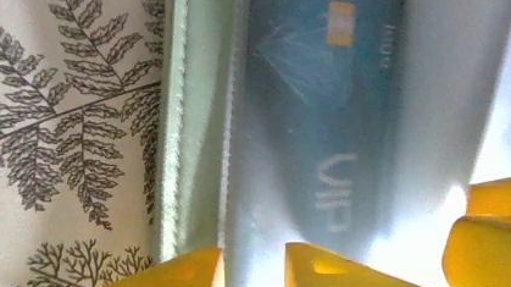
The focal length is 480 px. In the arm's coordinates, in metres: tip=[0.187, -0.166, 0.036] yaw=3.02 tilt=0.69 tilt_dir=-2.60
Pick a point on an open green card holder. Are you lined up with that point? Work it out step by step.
Open green card holder: at (199, 71)
Spot straight below the gripper: (201, 235)
Offset right in the image ~ 0.000 m
Offset up in the image ~ 0.038 m
Image right, in the arm's axes = (cos(yaw), sin(yaw)) = (cos(3.02), sin(3.02)) = (-0.993, 0.121)
Image up, in the arm's axes = (-sin(yaw), cos(yaw)) = (-0.121, -0.993)
Move = offset right * image right + offset up * image up = 0.000 * (-0.993, 0.121) + 0.038 * (-0.121, -0.993) = (-0.005, -0.038) m
Goal = tip + move = (0.187, -0.166) + (-0.005, -0.038) = (0.182, -0.204) m
Length of the move = sqrt((-0.005)**2 + (-0.038)**2) = 0.038 m
Lined up (within 0.02 m)? 0.038 >= 0.02, so no
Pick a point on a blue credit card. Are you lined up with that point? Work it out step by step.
Blue credit card: at (321, 112)
Spot straight below the gripper: (201, 235)
Offset right in the image ~ 0.035 m
Offset up in the image ~ 0.027 m
Image right, in the arm's axes = (cos(yaw), sin(yaw)) = (cos(3.02), sin(3.02)) = (-0.993, 0.121)
Image up, in the arm's axes = (-sin(yaw), cos(yaw)) = (-0.121, -0.993)
Move = offset right * image right + offset up * image up = 0.035 * (-0.993, 0.121) + 0.027 * (-0.121, -0.993) = (-0.038, -0.023) m
Goal = tip + move = (0.187, -0.166) + (-0.038, -0.023) = (0.149, -0.189) m
Length of the move = sqrt((-0.038)**2 + (-0.023)**2) = 0.044 m
Lined up (within 0.02 m)? 0.044 >= 0.02, so no
